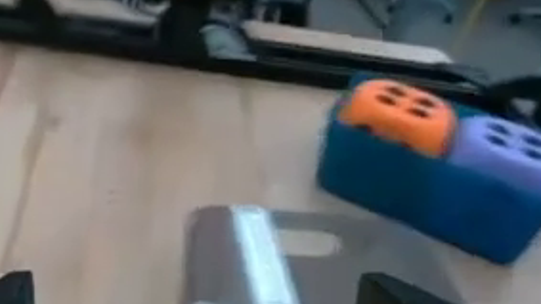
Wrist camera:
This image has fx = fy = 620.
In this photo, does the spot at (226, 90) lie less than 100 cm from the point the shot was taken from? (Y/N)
Y
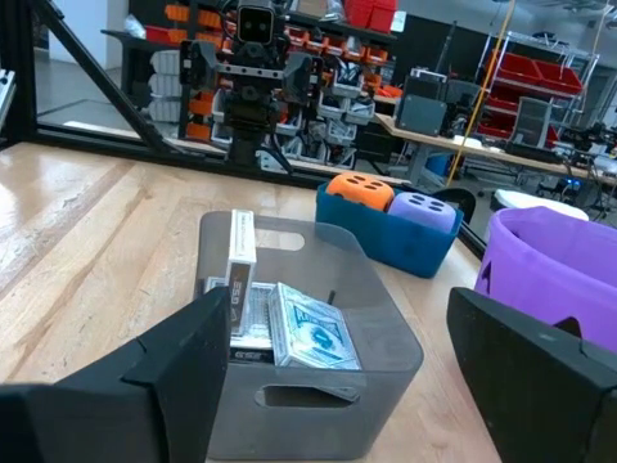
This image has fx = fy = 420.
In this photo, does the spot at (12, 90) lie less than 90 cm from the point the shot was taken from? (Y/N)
Y
